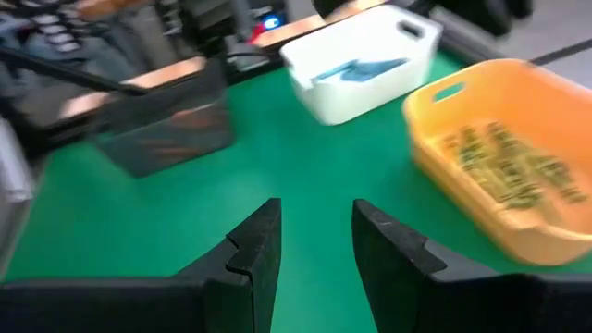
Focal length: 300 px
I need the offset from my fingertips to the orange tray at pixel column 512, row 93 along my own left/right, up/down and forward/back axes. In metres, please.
Right: 0.241 metres; up: 0.011 metres; forward: 0.254 metres
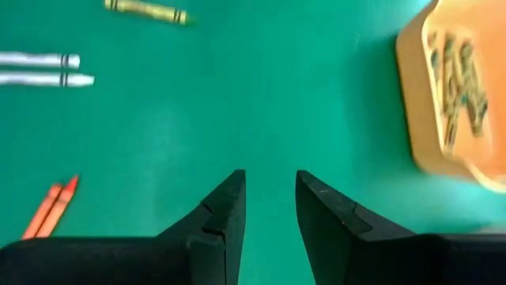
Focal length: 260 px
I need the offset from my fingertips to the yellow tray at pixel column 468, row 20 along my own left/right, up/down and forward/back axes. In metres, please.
Right: 0.252 metres; up: 0.083 metres; forward: 0.244 metres
